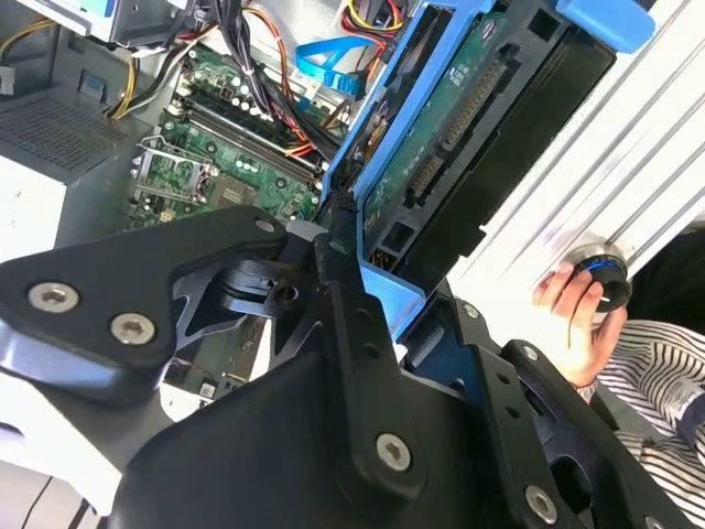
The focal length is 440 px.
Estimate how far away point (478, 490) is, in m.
0.072
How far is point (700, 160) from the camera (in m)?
0.440
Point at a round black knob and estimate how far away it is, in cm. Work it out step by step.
Pixel: (608, 269)
Endpoints: (591, 257), (623, 304)
Apparent size = sqrt((623 - 591)^2 + (304 - 257)^2) = 57 px
True size ≈ 6.1 cm
Distance from the camera = focal length * true size / apparent size = 440 * 6.1 / 57 = 47.1 cm
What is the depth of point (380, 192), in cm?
14.4
